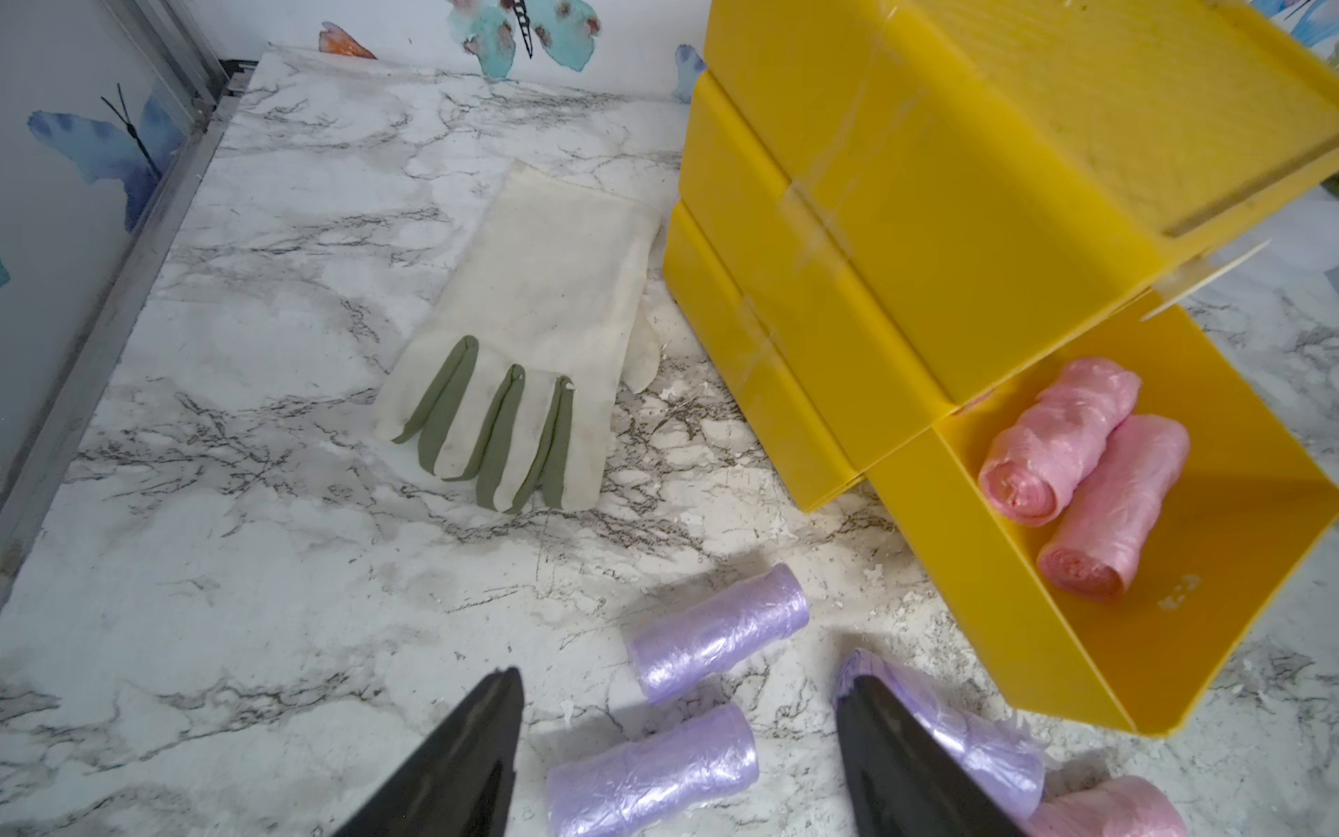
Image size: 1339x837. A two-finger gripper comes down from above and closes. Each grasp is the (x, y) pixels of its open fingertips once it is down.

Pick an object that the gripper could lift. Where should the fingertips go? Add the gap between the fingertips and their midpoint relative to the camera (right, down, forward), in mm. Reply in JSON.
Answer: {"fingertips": [[694, 582], [736, 688]], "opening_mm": 58, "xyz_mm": [22, 113, 273]}

